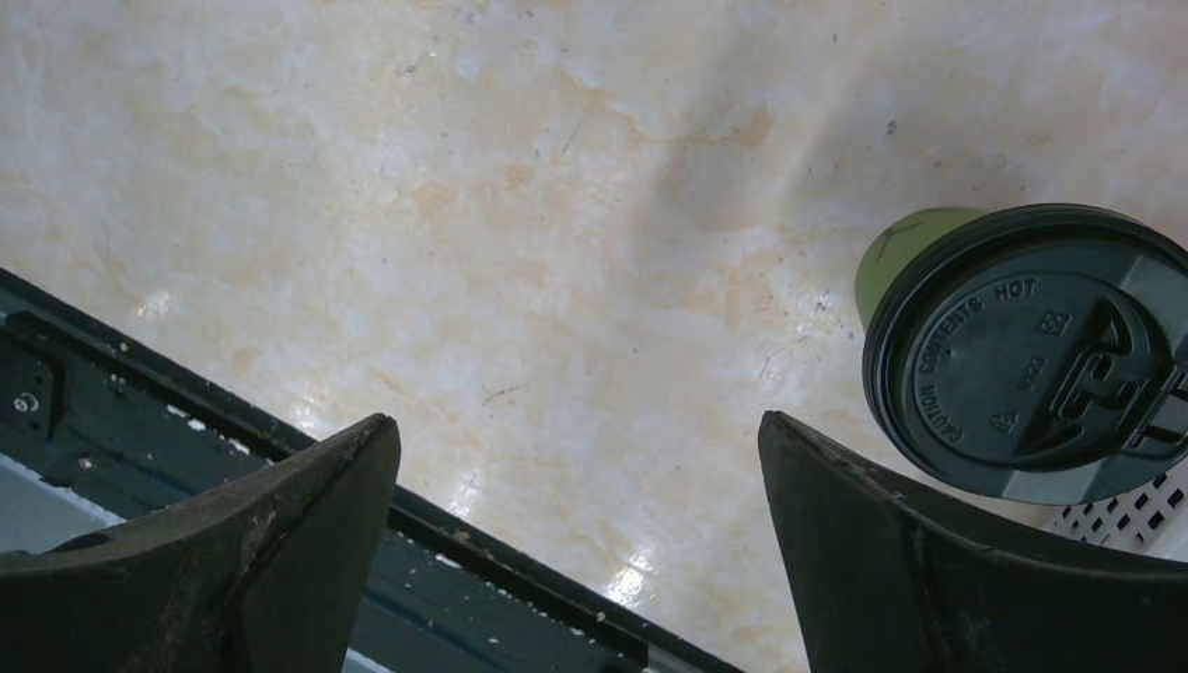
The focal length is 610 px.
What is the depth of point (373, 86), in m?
0.297
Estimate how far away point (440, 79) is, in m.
0.289
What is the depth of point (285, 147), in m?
0.318
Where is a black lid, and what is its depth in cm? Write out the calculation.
Location: (1024, 377)
Edges: (1026, 206), (1026, 501)
Size in pixels = 501 − 206 = 295 px
Real size ≈ 8.6 cm
Distance = focal length × real size ÷ size in pixels = 610 × 8.6 ÷ 295 = 17.8 cm
